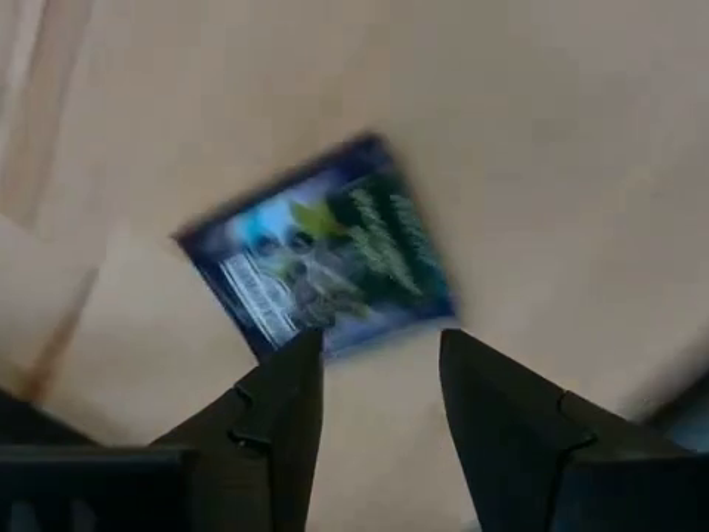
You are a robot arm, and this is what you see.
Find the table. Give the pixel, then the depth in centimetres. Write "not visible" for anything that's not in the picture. (579, 176), 14.1 centimetres
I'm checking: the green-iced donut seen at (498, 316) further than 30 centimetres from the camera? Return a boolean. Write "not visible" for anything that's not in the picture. not visible
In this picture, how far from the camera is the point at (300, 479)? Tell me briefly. The camera is 7.9 centimetres from the point at (300, 479).
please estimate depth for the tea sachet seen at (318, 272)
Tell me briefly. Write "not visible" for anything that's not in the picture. It's about 15.9 centimetres away.
